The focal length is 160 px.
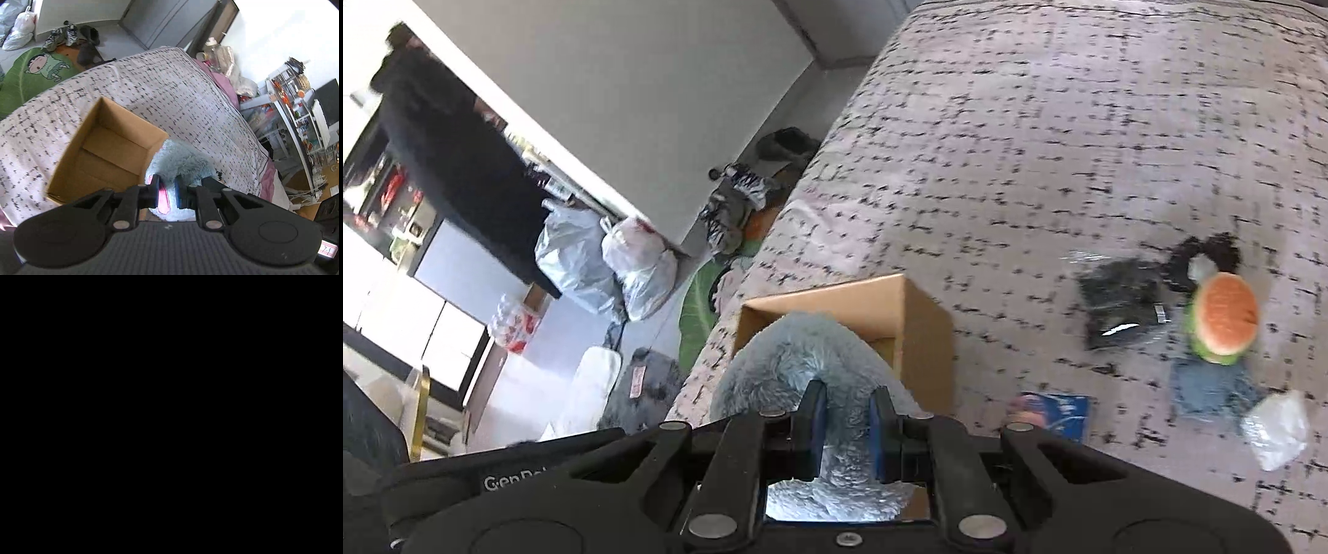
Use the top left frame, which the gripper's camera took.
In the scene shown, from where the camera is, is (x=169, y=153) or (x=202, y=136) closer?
(x=169, y=153)

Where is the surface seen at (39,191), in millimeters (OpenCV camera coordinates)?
(-245, 95, 213)

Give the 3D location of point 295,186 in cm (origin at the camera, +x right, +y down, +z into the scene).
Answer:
(113.4, 40.4, 102.1)

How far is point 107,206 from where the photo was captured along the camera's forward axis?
75 millimetres

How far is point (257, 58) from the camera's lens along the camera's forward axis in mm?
920

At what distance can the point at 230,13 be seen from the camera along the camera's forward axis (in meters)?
0.760

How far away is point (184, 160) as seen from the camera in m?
0.152

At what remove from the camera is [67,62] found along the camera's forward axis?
81.7 cm

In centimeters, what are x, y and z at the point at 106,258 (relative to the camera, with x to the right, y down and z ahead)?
(-2.1, 4.0, 3.9)

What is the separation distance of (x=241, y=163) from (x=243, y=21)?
102.6 cm

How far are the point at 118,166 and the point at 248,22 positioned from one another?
49.01 inches

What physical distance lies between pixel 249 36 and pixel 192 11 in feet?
1.619

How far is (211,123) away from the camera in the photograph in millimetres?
585

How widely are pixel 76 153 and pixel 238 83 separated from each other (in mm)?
963

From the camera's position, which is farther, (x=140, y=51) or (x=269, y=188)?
(x=140, y=51)

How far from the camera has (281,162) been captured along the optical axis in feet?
3.486

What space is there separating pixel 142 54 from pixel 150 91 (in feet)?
0.610

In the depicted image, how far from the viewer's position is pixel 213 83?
2.322ft

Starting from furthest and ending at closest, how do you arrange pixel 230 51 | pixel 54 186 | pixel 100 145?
pixel 230 51
pixel 100 145
pixel 54 186

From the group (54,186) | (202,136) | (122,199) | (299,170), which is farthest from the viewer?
(299,170)

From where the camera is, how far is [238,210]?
67mm

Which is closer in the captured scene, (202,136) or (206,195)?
(206,195)

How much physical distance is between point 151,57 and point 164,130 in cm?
30.7
